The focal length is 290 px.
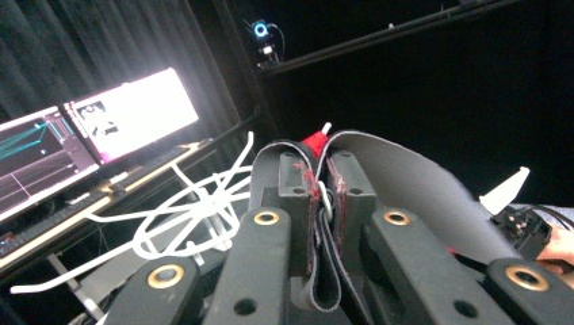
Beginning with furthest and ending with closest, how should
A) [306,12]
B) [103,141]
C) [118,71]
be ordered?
1. [118,71]
2. [103,141]
3. [306,12]

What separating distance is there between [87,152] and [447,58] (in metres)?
1.679

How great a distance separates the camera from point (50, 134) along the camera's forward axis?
1355mm

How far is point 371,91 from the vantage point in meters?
1.328

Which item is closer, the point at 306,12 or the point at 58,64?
the point at 306,12

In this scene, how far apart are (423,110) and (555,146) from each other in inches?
18.19

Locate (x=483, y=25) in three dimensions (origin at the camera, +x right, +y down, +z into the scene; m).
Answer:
(0.670, -0.470, 0.992)

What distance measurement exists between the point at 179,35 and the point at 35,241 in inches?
71.09

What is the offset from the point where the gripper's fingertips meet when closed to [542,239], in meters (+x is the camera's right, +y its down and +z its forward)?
(0.370, 0.105, 0.320)

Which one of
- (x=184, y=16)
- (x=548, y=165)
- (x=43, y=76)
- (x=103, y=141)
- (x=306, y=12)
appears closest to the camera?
(x=548, y=165)

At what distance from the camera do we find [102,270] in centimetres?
154.2

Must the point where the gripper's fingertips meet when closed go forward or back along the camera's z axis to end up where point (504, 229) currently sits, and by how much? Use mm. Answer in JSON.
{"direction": "forward", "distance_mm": 374}

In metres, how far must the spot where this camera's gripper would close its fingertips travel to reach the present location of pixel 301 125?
1.555

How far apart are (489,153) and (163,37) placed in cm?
226.3

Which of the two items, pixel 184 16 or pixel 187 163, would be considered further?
pixel 184 16

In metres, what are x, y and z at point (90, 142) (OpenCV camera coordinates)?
(-0.995, -0.103, 1.473)

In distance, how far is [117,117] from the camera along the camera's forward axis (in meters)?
1.560

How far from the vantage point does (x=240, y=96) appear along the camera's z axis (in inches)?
62.63

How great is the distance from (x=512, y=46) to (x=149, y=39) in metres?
2.204

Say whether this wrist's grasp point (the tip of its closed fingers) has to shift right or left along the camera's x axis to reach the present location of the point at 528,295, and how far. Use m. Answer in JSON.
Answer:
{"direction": "right", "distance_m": 0.033}

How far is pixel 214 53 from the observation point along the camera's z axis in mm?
1498

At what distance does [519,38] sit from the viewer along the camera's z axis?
96.2cm

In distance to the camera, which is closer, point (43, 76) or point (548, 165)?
point (548, 165)

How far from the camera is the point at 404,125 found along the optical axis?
4.316 ft

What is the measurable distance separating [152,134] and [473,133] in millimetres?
1599

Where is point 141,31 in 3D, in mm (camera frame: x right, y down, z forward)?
(-1063, -958, 2130)

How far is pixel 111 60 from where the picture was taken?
198.3 centimetres
